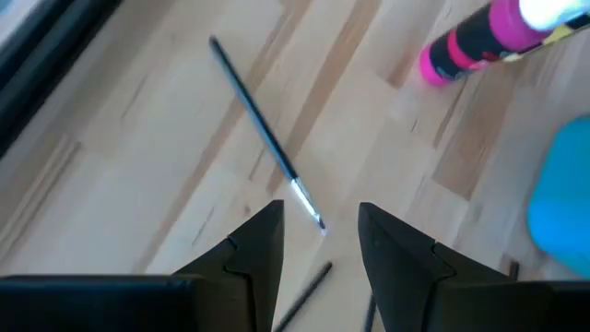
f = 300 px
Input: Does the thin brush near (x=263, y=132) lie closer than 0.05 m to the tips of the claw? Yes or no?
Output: No.
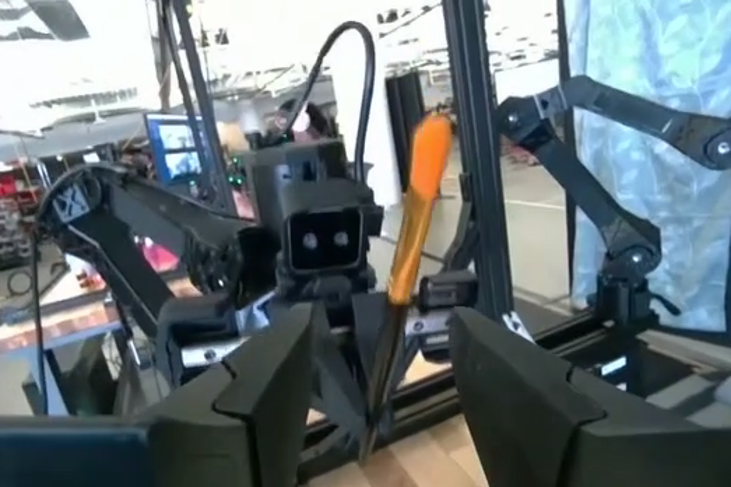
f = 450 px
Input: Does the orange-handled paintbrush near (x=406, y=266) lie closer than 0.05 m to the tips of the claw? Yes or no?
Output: Yes.
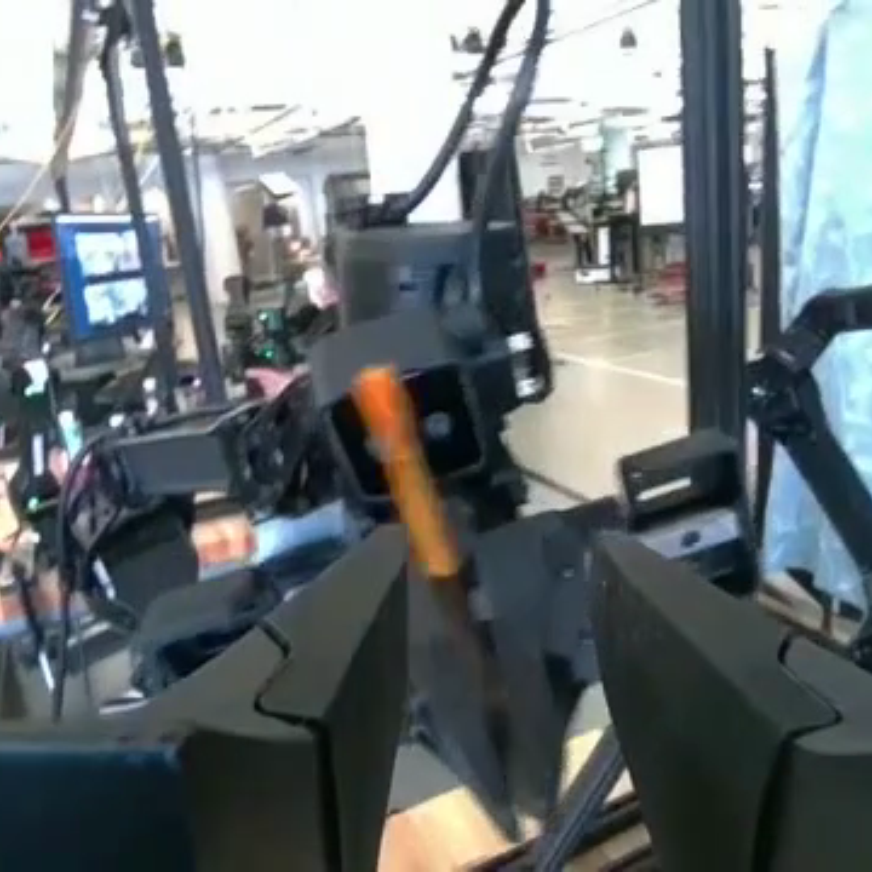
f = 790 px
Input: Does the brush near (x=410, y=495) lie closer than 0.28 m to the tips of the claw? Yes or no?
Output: Yes.
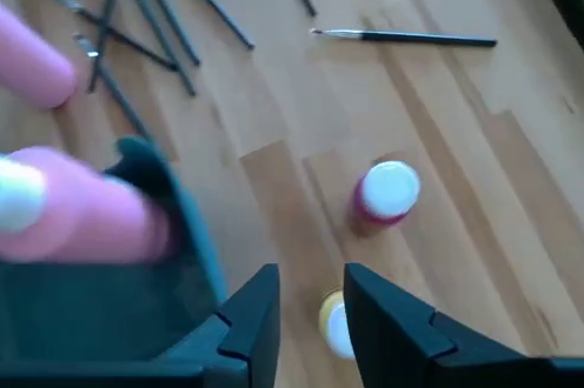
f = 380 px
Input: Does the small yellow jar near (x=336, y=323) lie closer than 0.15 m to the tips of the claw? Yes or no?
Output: Yes.
